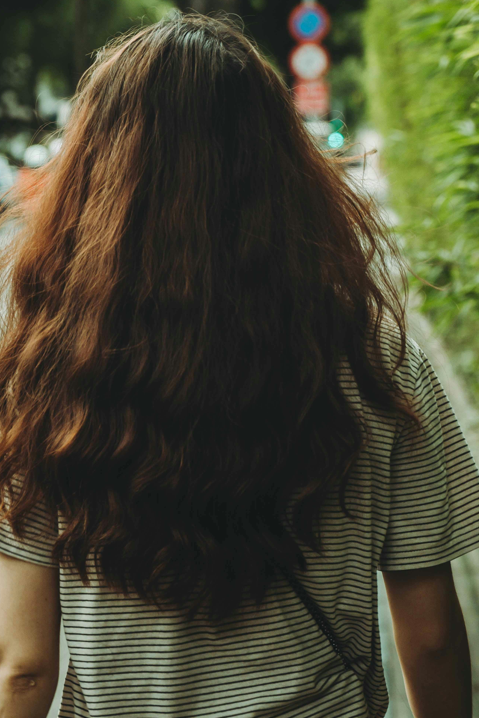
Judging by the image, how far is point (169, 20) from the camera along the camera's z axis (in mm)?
1377

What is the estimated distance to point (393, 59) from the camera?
1037 cm

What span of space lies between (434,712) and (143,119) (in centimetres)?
88

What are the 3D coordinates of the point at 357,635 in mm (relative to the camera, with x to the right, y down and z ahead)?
(148, 348, 1399)

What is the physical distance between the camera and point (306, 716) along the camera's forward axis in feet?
4.30

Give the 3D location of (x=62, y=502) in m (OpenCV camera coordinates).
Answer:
(-0.21, 0.17, 1.31)

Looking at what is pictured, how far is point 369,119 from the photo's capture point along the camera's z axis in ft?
59.9

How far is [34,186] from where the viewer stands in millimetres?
1521

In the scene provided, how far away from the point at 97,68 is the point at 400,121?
9.27m

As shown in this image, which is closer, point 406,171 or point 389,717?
point 389,717

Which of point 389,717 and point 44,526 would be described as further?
point 389,717

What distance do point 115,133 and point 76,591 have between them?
1.82 ft

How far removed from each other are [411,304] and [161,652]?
9636mm

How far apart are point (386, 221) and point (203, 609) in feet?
2.18

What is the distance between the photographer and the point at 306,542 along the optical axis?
1332 mm

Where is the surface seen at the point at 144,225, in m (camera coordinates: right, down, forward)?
(-0.11, -0.16, 1.29)

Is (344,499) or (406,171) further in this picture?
(406,171)

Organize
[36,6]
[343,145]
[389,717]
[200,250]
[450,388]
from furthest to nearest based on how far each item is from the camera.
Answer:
[36,6], [450,388], [389,717], [343,145], [200,250]

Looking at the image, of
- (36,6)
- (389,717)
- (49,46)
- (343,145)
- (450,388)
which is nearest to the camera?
(343,145)

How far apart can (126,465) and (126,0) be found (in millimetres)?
38240

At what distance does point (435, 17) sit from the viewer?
16.4ft

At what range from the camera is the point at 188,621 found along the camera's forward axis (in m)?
1.31

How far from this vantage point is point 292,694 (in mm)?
1297
